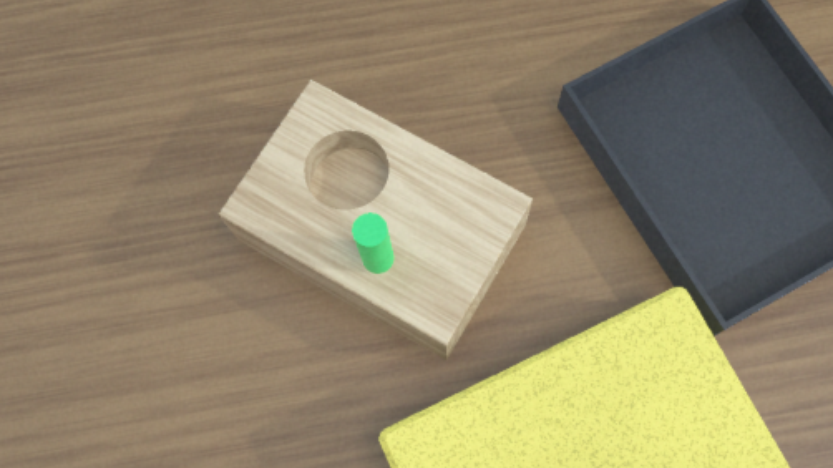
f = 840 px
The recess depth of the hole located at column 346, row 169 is 1.5 centimeters.
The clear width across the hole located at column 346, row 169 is 2.8 centimeters.
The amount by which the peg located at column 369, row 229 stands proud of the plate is 2.9 centimeters.
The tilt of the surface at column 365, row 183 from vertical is 90°.
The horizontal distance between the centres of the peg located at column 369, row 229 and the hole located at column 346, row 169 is 3.2 centimeters.
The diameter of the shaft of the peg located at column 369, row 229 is 1.0 centimeters.
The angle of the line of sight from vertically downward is 18°.
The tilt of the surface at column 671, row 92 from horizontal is 0°.
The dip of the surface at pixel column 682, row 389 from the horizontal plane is 0°.
